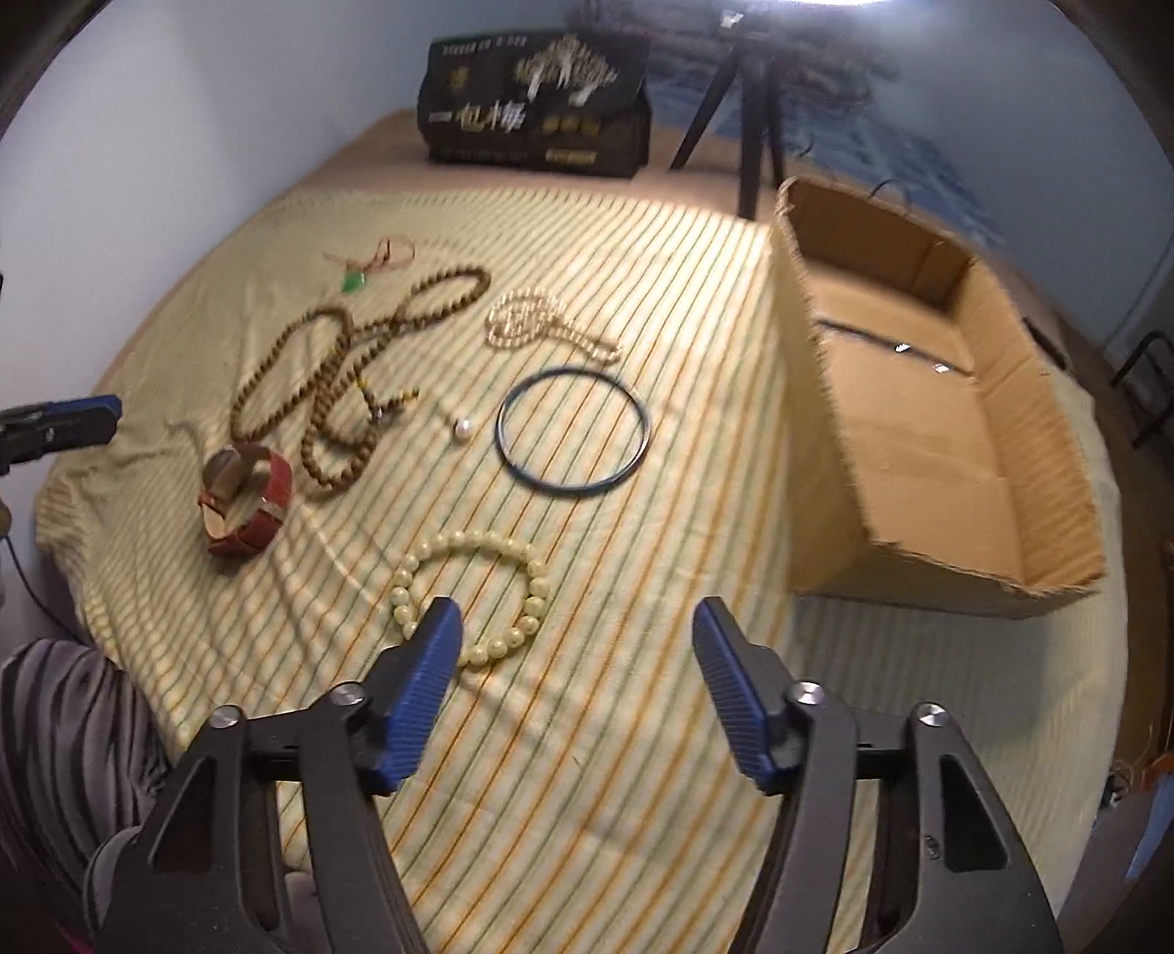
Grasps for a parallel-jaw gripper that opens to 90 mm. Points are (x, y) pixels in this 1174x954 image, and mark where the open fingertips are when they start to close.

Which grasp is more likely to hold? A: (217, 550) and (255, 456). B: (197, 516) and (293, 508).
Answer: B

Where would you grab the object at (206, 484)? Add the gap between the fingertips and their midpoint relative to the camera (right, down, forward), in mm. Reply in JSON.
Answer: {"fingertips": [[204, 572], [285, 437]], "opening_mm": 86, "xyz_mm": [-175, 8, 188]}

